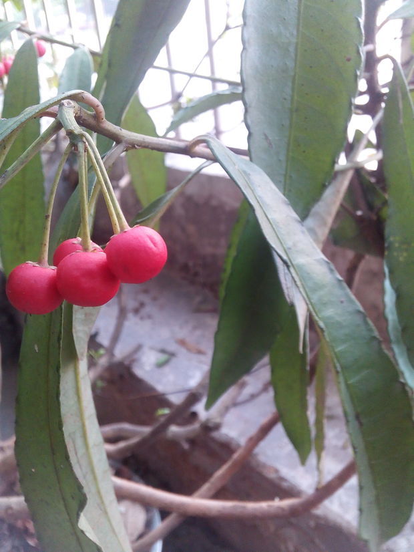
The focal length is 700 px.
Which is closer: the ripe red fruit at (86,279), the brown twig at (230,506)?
Looks like the ripe red fruit.
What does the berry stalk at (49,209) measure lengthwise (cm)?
My estimate is 1.6 cm.
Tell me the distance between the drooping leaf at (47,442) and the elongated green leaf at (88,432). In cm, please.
It comes to 0.9 cm.
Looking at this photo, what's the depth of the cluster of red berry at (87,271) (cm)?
That's 8.4 cm.
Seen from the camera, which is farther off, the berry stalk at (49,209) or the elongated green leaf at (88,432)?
Probably the elongated green leaf.
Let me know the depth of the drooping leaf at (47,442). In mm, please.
It's roughly 102 mm from the lens.
